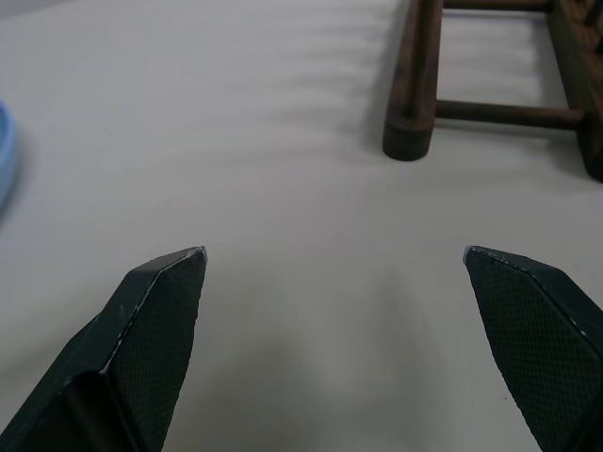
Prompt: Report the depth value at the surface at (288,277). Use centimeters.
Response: roughly 12.9 cm

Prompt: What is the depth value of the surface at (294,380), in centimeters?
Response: roughly 10.8 cm

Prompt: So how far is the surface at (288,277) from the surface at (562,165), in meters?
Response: roughly 0.133 m

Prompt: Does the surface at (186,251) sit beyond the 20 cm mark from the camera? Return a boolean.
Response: false

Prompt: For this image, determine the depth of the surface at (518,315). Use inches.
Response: roughly 3.1 in

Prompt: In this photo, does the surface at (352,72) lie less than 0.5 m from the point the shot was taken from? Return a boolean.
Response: true

